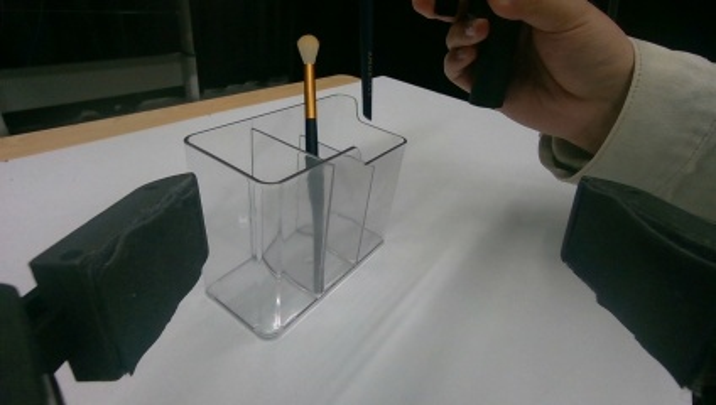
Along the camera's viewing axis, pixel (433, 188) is 37.8 cm out.
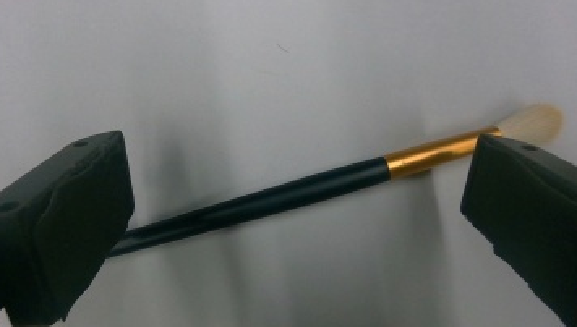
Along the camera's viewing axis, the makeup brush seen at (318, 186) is 10.5 cm out.
